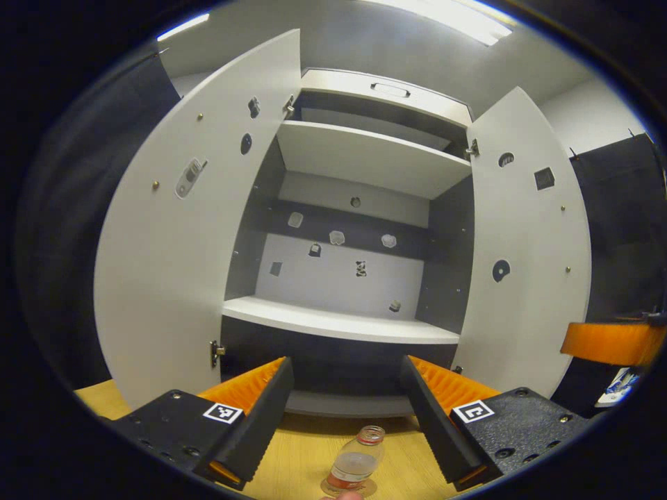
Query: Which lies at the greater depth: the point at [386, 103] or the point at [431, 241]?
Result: The point at [431, 241]
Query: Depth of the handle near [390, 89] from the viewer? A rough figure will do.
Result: About 0.46 m
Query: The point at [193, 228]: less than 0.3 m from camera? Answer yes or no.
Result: Yes
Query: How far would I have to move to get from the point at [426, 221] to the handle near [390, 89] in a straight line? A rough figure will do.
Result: About 0.50 m
